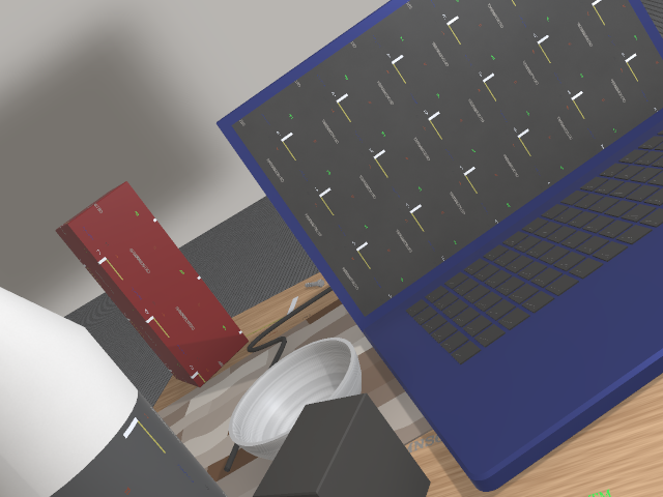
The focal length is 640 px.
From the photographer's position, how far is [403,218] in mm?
527

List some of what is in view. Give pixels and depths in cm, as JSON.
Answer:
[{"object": "bowl", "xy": [292, 392], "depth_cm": 49.7}, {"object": "box", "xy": [153, 285], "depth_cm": 64.5}, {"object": "laptop", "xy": [507, 208], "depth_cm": 53.8}]

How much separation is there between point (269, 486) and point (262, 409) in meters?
0.175

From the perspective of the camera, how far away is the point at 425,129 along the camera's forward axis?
1.711 ft

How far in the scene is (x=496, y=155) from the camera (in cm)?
53.1

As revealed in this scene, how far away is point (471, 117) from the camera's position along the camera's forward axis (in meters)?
0.525

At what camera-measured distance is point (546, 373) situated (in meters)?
0.359

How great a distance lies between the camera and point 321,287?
0.715 metres

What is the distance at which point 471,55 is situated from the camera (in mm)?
520

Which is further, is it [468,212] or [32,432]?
[468,212]

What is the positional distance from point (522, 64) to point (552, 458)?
327 mm

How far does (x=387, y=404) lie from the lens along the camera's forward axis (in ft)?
1.454

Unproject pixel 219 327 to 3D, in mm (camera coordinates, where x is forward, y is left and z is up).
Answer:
(680, 120, -85)

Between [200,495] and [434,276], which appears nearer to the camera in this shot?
[200,495]

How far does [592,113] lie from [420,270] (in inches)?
7.53

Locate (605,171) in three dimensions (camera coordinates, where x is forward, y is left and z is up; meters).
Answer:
(0.524, -0.219, 0.062)

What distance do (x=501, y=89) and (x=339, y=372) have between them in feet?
0.859

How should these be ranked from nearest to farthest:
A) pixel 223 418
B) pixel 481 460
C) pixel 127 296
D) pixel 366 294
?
1. pixel 481 460
2. pixel 366 294
3. pixel 223 418
4. pixel 127 296
